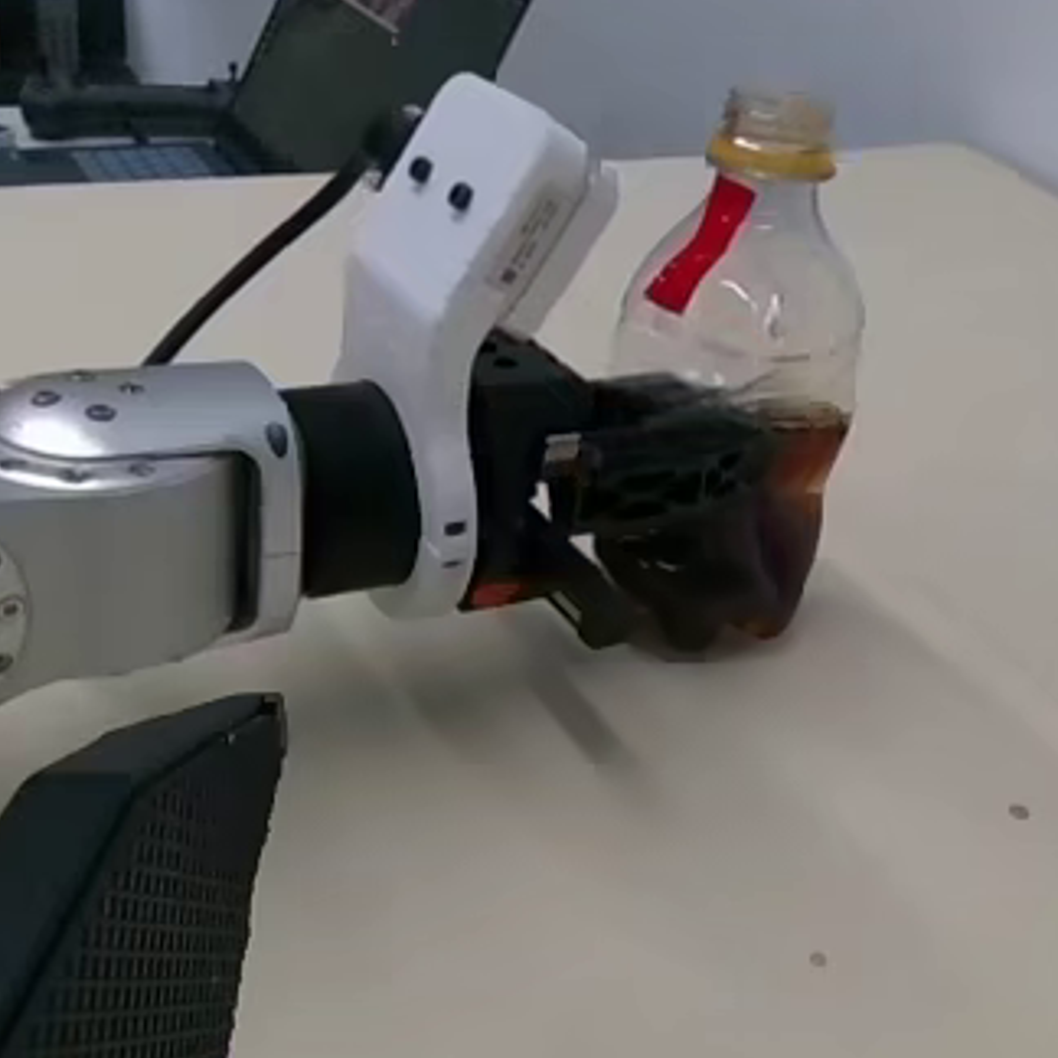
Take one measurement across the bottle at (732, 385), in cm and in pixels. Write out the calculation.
Actual span ≈ 14.3 cm
Edges: (701, 651), (767, 96)
Apparent span = √((767 - 701)² + (651 - 96)²) = 559 px
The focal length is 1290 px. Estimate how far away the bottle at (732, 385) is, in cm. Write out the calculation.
Distance = focal length · actual span / apparent span = 1290 · 14.3 / 559 = 33.0 cm
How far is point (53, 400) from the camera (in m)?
0.239
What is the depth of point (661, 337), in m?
0.330
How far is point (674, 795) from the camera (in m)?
0.314
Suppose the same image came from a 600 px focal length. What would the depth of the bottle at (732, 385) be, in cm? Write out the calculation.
Distance = focal length · actual span / apparent span = 600 · 14.3 / 559 = 15.3 cm
